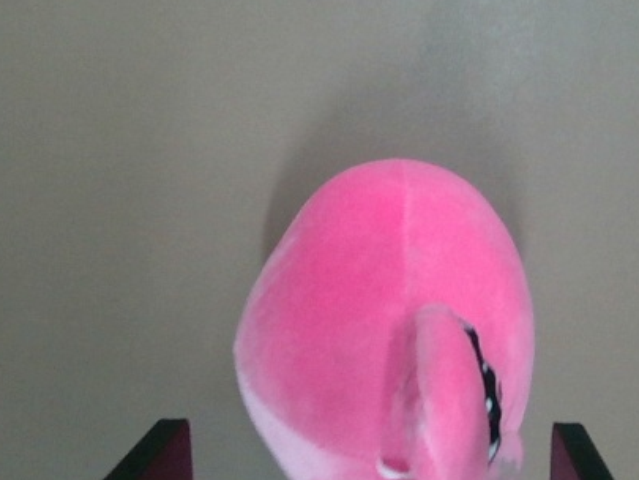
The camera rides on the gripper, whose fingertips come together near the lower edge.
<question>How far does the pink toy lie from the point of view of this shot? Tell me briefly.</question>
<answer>About 0.225 metres from the camera.</answer>
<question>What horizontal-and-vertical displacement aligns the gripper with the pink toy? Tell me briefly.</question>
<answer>Move 0.000 metres right and 0.016 metres up.</answer>
